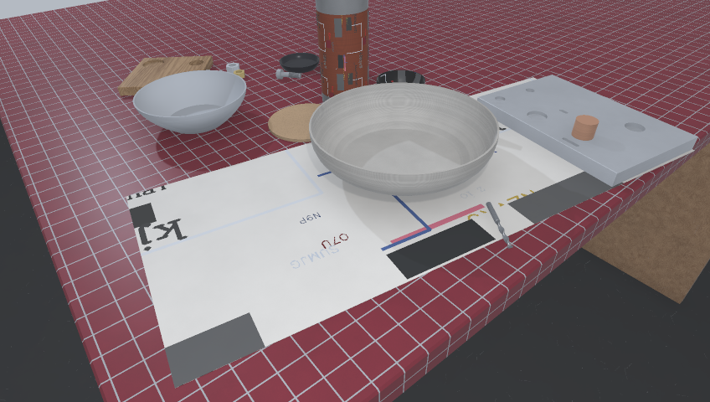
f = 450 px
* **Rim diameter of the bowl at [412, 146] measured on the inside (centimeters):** 19.3cm
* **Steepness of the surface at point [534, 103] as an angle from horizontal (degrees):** 0 deg
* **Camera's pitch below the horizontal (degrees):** 38 deg
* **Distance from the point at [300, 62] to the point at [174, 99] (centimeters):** 22.2cm
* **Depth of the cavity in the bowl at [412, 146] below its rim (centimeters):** 4.5cm
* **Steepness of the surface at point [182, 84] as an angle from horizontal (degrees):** 57 deg
